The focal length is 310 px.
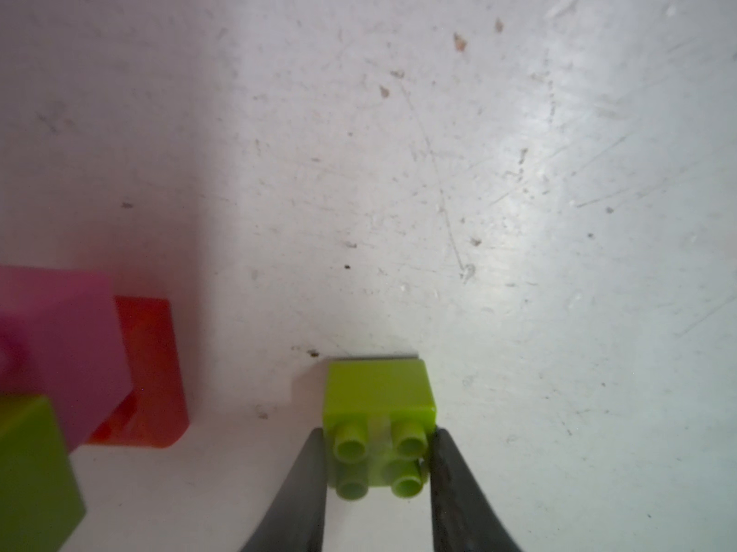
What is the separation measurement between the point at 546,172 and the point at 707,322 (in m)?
0.078

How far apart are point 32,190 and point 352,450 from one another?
0.349 ft

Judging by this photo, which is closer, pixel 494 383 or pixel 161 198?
pixel 161 198

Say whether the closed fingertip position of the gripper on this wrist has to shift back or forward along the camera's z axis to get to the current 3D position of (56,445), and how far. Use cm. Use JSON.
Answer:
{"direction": "back", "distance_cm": 3.5}

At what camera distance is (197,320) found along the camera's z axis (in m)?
0.097

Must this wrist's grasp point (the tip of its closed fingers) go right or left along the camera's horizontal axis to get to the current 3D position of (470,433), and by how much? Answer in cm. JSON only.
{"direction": "right", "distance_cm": 3.6}

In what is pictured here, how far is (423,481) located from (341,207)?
3.03 inches

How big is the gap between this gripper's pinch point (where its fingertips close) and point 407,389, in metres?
0.021

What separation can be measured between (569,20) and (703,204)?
0.063m

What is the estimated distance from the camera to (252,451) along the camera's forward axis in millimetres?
116

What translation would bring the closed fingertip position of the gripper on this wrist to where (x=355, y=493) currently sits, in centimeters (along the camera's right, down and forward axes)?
(-0.5, 0.9, -0.6)

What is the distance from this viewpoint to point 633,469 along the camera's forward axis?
0.123 metres

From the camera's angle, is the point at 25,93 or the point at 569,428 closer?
the point at 25,93

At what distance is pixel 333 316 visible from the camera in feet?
0.318

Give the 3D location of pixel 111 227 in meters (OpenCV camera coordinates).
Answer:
(-0.071, -0.012, 0.086)

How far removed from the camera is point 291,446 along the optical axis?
116 mm

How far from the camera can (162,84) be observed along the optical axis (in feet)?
0.244

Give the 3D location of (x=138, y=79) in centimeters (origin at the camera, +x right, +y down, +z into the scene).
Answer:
(-5.5, -4.4, 7.4)

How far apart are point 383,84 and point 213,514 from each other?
16.0 centimetres

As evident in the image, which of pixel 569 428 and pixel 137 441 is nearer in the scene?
pixel 137 441

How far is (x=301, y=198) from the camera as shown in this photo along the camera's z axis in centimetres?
8.4

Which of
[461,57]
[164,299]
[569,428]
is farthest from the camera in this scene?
[569,428]

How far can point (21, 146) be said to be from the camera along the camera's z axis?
79 millimetres

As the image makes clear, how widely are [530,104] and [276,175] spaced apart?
0.067m

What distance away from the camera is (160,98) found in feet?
0.247

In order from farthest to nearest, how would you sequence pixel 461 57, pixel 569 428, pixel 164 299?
1. pixel 569 428
2. pixel 164 299
3. pixel 461 57

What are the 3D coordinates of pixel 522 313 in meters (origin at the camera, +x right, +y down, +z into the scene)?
(0.049, 0.011, 0.098)
